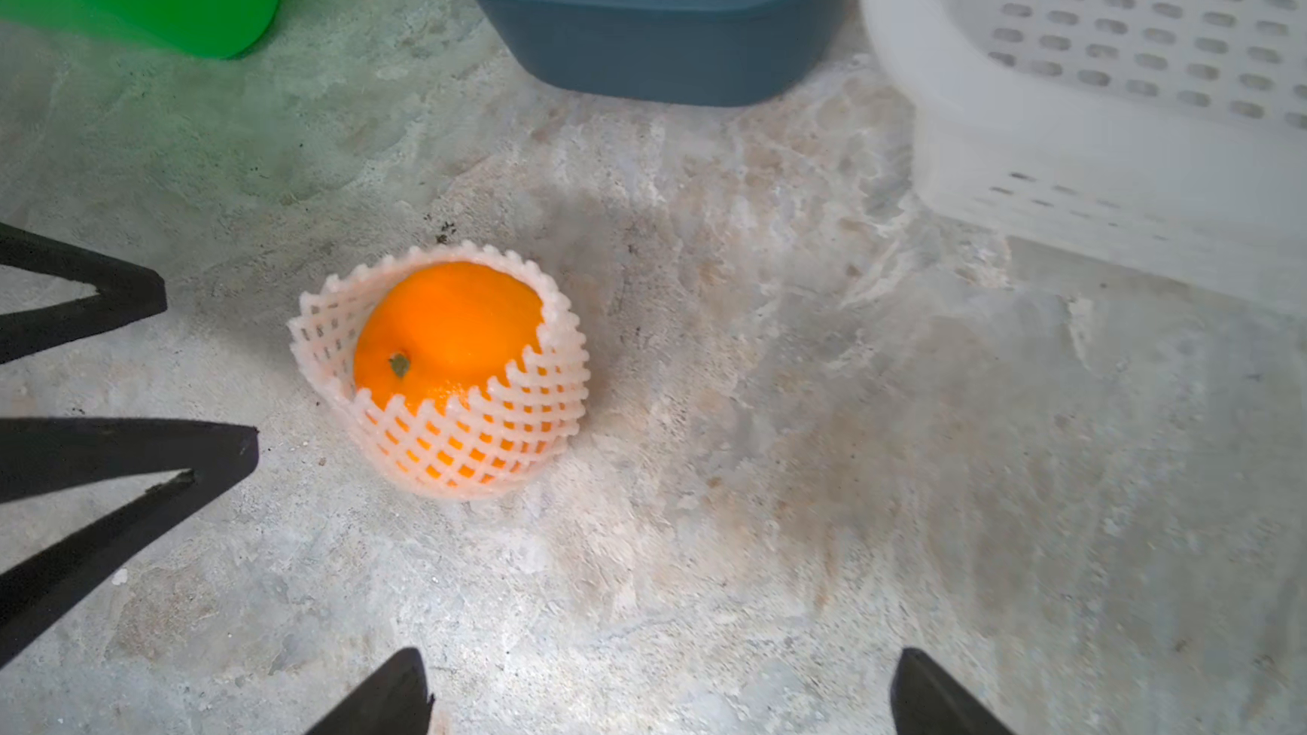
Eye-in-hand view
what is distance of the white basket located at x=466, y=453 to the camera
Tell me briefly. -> Roughly 16.3cm from the viewpoint.
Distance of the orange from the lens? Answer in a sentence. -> Its depth is about 16.8cm.
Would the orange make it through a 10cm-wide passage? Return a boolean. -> True
